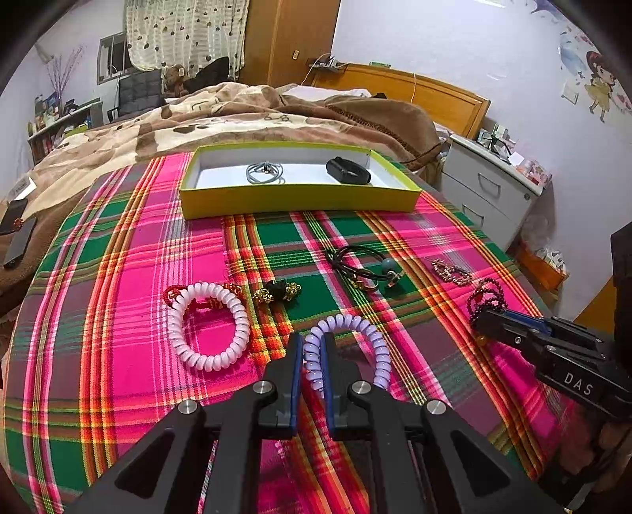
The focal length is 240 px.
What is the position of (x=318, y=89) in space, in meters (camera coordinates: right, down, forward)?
(0.038, -1.336, 1.355)

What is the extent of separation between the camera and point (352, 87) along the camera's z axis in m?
1.370

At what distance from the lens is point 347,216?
25.9 cm

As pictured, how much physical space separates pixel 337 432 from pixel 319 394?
57mm

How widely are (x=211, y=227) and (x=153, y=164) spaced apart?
0.808ft

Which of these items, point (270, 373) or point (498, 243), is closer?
point (270, 373)

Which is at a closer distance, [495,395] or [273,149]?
[495,395]

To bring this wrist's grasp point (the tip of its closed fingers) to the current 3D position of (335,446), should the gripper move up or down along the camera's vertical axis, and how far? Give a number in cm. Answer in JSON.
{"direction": "down", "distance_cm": 5.6}

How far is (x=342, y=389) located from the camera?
0.075 metres

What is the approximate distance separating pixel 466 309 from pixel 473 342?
0.118ft

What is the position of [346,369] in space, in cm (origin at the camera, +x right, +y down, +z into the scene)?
(1.3, 3.5, 8.7)

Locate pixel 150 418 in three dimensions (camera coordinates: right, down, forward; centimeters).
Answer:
(-9.2, 8.0, 9.6)

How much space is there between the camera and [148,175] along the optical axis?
287mm

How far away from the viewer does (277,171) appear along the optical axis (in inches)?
11.87

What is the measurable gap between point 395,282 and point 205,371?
14.8 cm

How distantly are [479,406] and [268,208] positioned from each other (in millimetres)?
257

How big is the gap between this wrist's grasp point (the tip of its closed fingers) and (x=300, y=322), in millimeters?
31

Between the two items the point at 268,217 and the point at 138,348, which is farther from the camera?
the point at 268,217

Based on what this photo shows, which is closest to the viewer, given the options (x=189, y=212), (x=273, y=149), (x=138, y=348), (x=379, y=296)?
(x=138, y=348)

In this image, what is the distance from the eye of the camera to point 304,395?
125mm

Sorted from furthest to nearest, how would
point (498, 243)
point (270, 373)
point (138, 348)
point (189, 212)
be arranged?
1. point (498, 243)
2. point (189, 212)
3. point (138, 348)
4. point (270, 373)

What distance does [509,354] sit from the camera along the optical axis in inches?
6.21

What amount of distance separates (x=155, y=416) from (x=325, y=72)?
7.427ft

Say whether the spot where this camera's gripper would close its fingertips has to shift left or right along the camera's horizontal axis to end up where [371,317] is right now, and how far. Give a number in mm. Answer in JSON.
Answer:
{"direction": "right", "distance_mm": 42}

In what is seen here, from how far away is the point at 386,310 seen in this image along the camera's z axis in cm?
17.7

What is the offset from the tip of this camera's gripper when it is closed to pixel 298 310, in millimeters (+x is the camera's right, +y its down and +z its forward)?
(-10, -11, 35)

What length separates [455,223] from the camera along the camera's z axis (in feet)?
0.980
